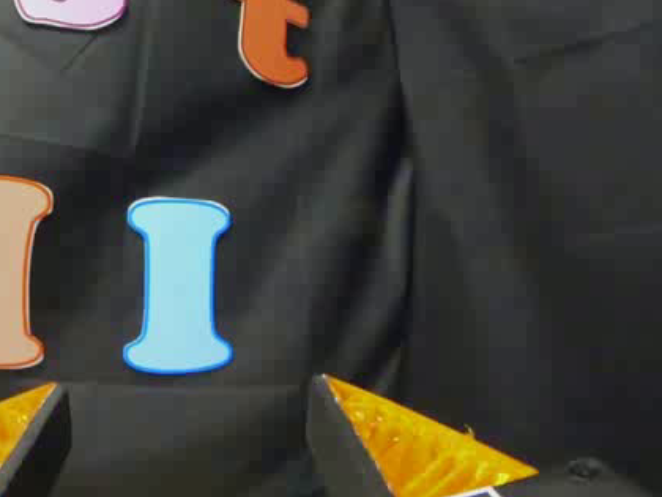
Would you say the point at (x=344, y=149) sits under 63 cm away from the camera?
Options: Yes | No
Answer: No
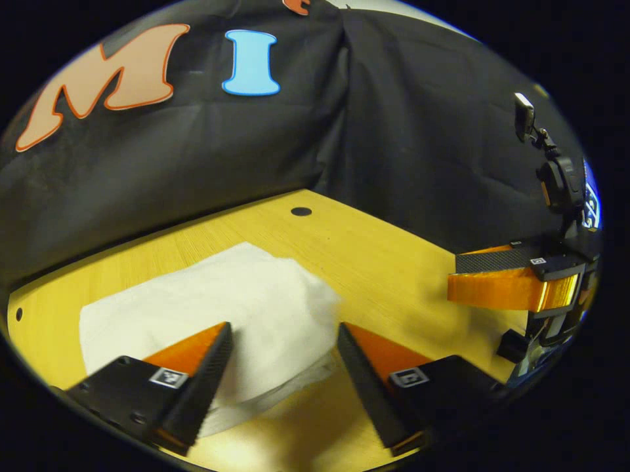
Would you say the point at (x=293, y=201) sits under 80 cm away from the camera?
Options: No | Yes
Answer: Yes
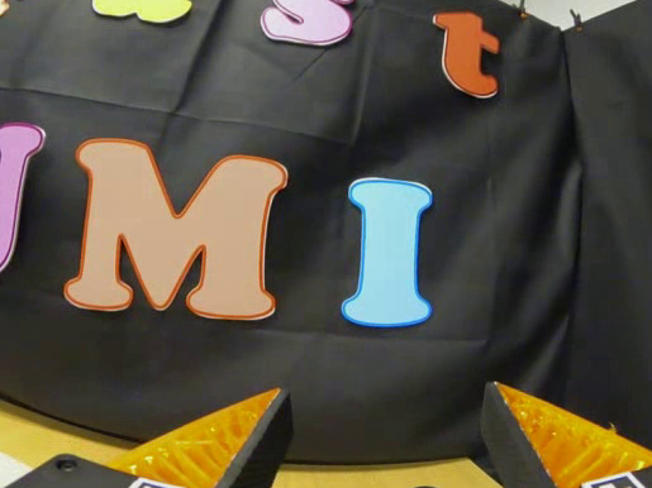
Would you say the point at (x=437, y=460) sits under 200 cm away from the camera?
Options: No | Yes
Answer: Yes
